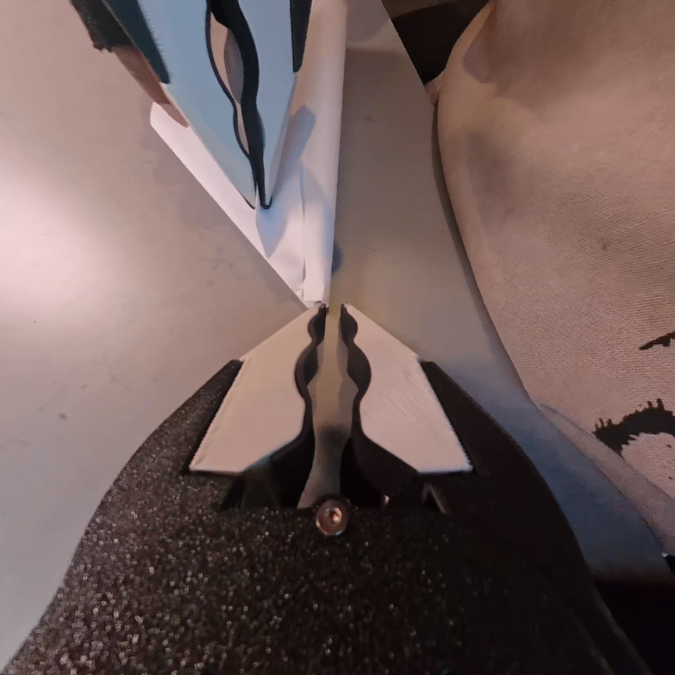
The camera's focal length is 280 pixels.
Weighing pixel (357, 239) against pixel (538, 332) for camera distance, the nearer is pixel (538, 332).
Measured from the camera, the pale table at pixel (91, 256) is 171 millimeters away.
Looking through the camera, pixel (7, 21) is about 224 millimeters away.
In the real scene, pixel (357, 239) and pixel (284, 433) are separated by 136 millimeters, point to point.
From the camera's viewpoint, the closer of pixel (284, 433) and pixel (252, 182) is pixel (284, 433).
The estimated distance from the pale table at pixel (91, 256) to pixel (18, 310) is 48 millimeters.
